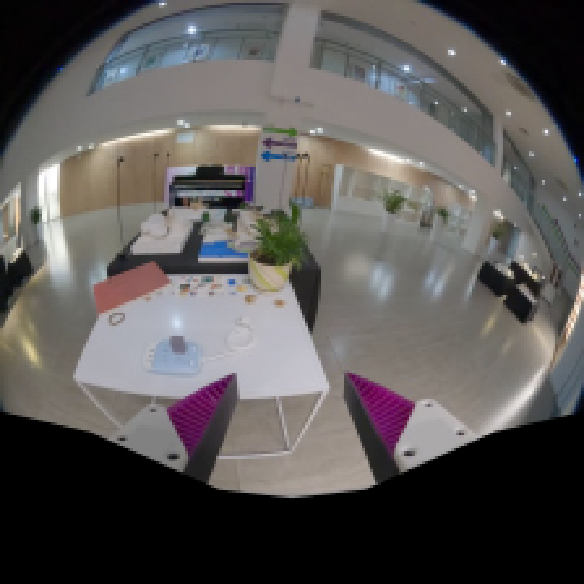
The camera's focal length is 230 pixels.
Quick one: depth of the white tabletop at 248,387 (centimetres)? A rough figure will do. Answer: 57 cm.
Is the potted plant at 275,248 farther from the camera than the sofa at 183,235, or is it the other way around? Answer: I'd go with the sofa.
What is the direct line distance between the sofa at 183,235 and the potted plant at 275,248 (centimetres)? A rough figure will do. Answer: Best guess: 80 cm.
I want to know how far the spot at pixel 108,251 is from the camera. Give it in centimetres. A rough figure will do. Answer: That's 273 cm.
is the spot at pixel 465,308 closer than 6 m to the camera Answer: yes
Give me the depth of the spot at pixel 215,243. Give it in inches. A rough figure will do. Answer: The camera is 50 in from the spot at pixel 215,243.
